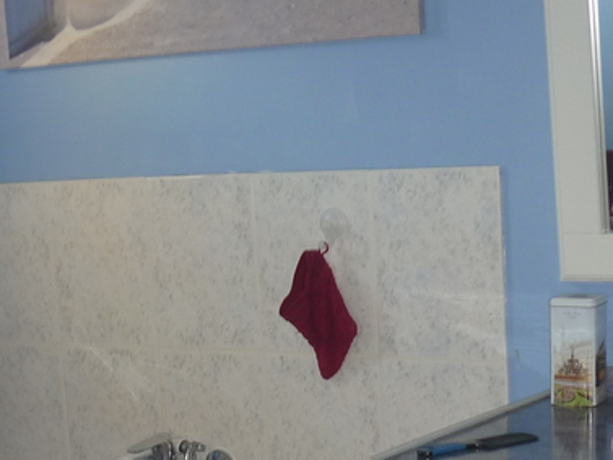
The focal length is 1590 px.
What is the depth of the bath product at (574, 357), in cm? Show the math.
Opposite edges: (578, 295), (577, 407)
Physical size ≈ 18.0 cm
Size in pixels = √((578 − 577)² + (407 − 295)²) = 112 px
Depth = focal length × physical size / size in pixels = 1590 × 18.0 / 112 = 255.5 cm
